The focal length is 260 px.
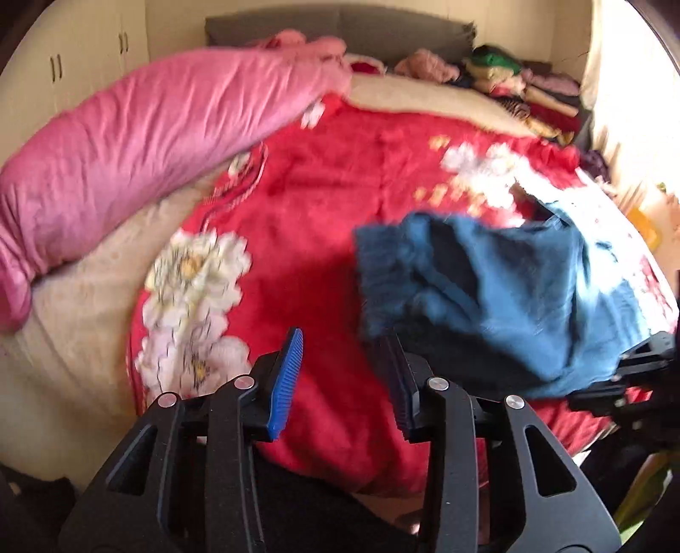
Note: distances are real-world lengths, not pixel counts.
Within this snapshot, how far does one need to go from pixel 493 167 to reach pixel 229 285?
45.5cm

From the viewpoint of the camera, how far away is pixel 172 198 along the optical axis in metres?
0.32

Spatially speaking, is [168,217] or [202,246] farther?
[168,217]

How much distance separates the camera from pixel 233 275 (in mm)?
211

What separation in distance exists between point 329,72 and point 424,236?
0.79 metres

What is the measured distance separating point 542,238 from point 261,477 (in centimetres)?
32.7

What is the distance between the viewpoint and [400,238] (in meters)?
0.18

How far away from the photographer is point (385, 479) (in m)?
0.14

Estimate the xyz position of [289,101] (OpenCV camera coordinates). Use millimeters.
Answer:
(-99, -337, 435)

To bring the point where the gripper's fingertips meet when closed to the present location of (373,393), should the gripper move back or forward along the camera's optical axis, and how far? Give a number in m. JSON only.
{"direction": "forward", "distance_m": 0.031}

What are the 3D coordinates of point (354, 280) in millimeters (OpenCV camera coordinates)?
(13, 7, 216)

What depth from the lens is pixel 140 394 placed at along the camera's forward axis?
132mm

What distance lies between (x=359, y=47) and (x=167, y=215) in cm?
186.0

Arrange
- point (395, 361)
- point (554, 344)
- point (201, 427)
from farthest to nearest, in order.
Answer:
1. point (554, 344)
2. point (395, 361)
3. point (201, 427)

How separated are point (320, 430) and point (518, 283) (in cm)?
21.2

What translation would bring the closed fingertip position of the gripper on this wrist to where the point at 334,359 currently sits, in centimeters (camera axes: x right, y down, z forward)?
(-0.3, 2.6, 4.3)

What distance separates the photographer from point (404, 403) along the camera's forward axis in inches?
2.74

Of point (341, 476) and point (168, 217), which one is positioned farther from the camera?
point (168, 217)

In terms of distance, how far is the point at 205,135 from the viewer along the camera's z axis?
0.30m

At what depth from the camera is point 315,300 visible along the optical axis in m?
0.20

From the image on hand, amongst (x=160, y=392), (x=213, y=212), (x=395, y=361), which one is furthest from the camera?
(x=213, y=212)

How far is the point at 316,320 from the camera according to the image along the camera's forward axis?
19.2 cm

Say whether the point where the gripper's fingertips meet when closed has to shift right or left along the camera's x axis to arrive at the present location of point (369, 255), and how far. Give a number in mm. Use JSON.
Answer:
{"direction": "right", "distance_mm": 21}

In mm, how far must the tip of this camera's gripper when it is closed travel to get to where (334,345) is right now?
54

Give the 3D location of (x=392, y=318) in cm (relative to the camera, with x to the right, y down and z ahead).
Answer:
(3.2, 2.8, 15.4)

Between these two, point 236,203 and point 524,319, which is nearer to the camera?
point 524,319

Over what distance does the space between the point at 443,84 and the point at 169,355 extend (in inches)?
73.78
